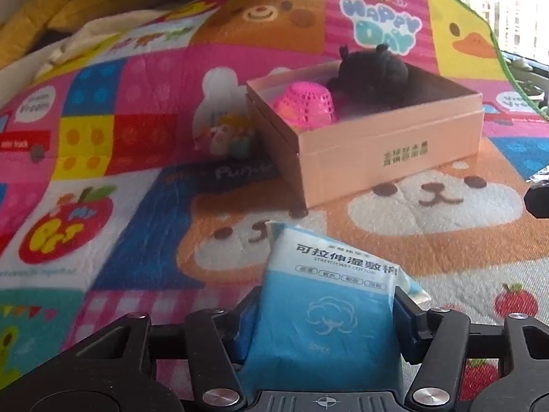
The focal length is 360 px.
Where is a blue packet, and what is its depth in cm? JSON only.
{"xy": [323, 334], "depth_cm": 11.2}
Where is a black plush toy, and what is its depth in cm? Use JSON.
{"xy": [373, 76], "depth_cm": 38.2}
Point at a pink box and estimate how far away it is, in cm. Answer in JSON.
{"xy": [367, 149], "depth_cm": 29.3}
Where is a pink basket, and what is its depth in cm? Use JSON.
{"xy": [304, 106], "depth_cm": 37.4}
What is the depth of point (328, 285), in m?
0.125
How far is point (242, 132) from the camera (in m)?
0.379
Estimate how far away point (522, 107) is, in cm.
47.2
